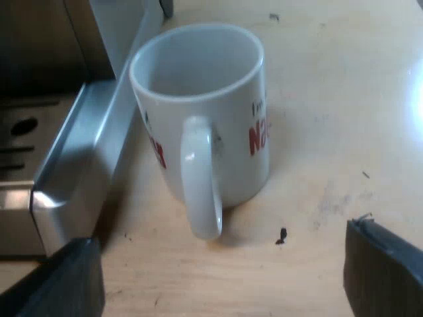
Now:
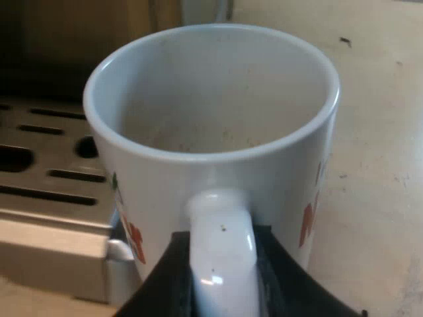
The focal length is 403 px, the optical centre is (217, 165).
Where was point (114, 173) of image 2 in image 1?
moved
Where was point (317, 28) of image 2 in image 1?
[248, 11]
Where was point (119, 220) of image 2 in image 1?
[42, 177]
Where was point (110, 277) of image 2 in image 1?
[42, 225]
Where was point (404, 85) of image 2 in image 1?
[327, 42]
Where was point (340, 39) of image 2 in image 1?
[270, 15]
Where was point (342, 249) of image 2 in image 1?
[264, 183]
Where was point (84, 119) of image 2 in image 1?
[19, 109]
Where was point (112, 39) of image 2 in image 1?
[31, 36]
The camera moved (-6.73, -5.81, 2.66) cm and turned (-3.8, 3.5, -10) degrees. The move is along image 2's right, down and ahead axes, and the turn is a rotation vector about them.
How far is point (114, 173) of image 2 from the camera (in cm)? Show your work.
Same point in image 1: it moved, so can't triangulate
Depth ≈ 12.3 cm
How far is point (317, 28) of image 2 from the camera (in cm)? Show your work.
Same point in image 1: (248, 11)
Lens distortion: small
Without the rotation = (248, 11) rotated by (3.8, -3.5, 10) degrees = (253, -14)
Disparity in x = 253 - 317 = -64 px
Pixels from centre = 253 - 217 = 36 px
Depth = (focal length · move right - pixels from centre · move ahead) / disparity = (403 · (-6.73) - 36 · 2.66) / (-64) = (-2712.19 - 95.76) / (-64) = -2807.95 / (-64) = 43.9 cm
